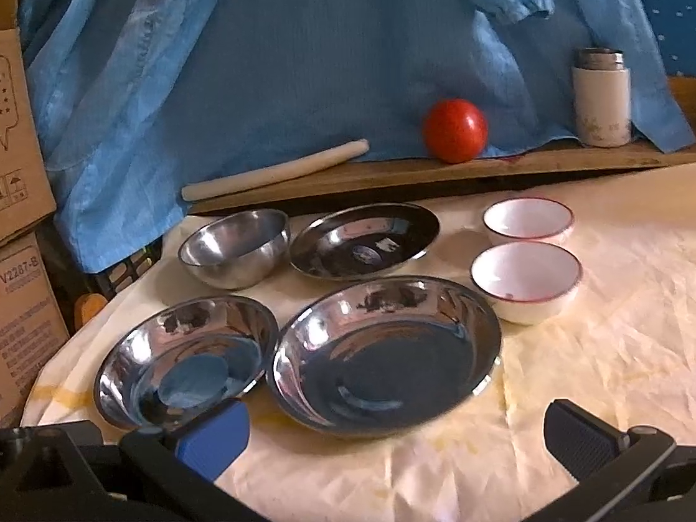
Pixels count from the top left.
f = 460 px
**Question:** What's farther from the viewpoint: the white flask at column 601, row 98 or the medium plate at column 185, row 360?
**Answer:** the white flask

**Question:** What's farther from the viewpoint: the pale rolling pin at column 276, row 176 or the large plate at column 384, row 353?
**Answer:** the pale rolling pin

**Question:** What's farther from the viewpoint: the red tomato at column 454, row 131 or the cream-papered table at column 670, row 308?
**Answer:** the red tomato

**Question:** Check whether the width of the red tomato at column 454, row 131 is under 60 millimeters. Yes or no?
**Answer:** no

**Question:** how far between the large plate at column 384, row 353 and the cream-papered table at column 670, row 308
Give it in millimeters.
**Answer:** 233 millimeters

